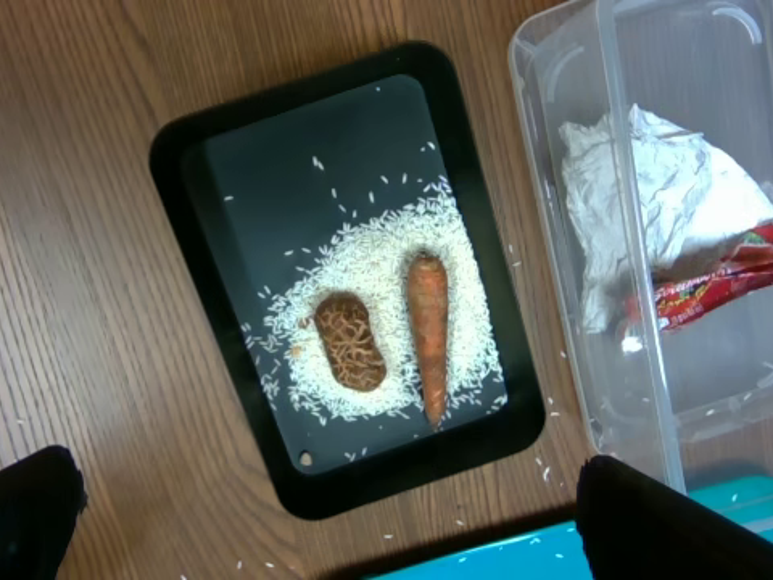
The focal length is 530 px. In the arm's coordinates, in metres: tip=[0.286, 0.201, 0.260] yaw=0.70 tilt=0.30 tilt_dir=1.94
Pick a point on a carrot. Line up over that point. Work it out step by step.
Carrot: pixel (427, 274)
Spot straight below the gripper: (291, 273)
Error right in the image ≈ 0.086 m
Error up in the image ≈ 0.002 m
Image right, in the arm's axes = (cos(yaw), sin(yaw)) = (cos(0.70), sin(0.70)) = (0.765, 0.644)
Image up, in the arm's axes = (-sin(yaw), cos(yaw)) = (-0.644, 0.765)
Move = error right × image right + error up × image up = 0.086 × (0.765, 0.644) + 0.002 × (-0.644, 0.765) = (0.065, 0.057) m
Goal = tip + move = (0.286, 0.201) + (0.065, 0.057) = (0.351, 0.258) m
Length of the move = √(0.065² + 0.057²) = 0.086 m
Lined up before the move (within 0.02 m)? 0.086 ≥ 0.02, so no
